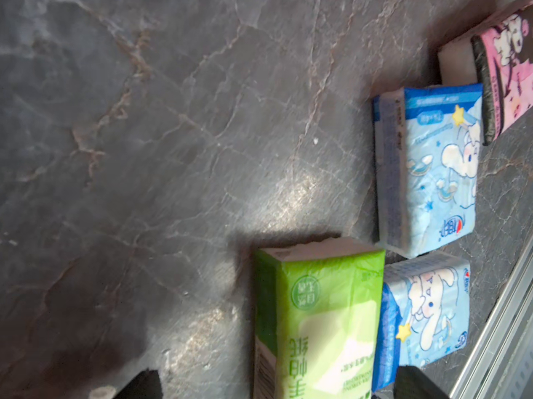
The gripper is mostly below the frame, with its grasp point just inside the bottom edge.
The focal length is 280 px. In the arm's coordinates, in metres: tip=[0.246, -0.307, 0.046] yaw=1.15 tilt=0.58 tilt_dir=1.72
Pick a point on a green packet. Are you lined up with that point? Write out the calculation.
Green packet: pixel (319, 343)
Spot straight below the gripper: (239, 329)
Offset right in the picture ≈ 0.023 m
Offset up in the picture ≈ 0.003 m
Picture right, in the arm's axes = (cos(yaw), sin(yaw)) = (cos(1.15), sin(1.15)) = (0.408, 0.913)
Picture up, in the arm's axes = (-sin(yaw), cos(yaw)) = (-0.913, 0.408)
Move = offset right · picture right + offset up · picture up = 0.023 · (0.408, 0.913) + 0.003 · (-0.913, 0.408) = (0.007, 0.022) m
Goal = tip + move = (0.246, -0.307) + (0.007, 0.022) = (0.253, -0.285) m
Length of the move = √(0.007² + 0.022²) = 0.023 m
Lined up (within 0.02 m)? 0.023 ≥ 0.02, so no
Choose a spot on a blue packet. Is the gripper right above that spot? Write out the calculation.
Blue packet: pixel (423, 316)
Spot straight below the gripper: (239, 329)
Offset right in the picture ≈ 0.089 m
Offset up in the picture ≈ -0.003 m
Picture right, in the arm's axes = (cos(yaw), sin(yaw)) = (cos(1.15), sin(1.15)) = (0.408, 0.913)
Picture up, in the arm's axes = (-sin(yaw), cos(yaw)) = (-0.913, 0.408)
Move = offset right · picture right + offset up · picture up = 0.089 · (0.408, 0.913) + (-0.003) · (-0.913, 0.408) = (0.039, 0.080) m
Goal = tip + move = (0.246, -0.307) + (0.039, 0.080) = (0.285, -0.227) m
Length of the move = √(0.039² + 0.080²) = 0.089 m
Lined up (within 0.02 m)? 0.089 ≥ 0.02, so no
